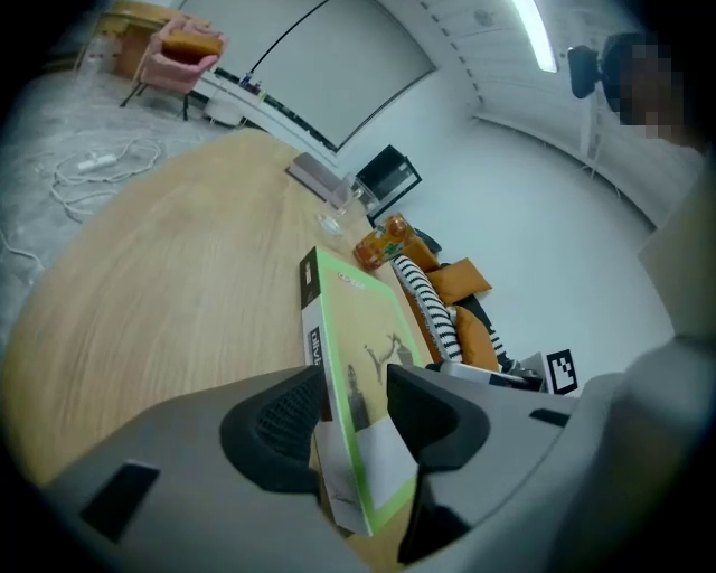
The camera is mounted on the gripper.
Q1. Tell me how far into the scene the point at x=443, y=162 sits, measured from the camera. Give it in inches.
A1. 94.4 inches

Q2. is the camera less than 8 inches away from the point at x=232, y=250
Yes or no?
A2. yes

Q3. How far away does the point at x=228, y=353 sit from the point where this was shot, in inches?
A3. 3.8 inches

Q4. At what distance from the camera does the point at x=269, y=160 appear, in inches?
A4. 12.3 inches

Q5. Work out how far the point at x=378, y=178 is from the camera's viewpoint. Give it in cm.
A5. 218.0 centimeters

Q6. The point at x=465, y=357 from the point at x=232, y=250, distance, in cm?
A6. 121.2 centimeters

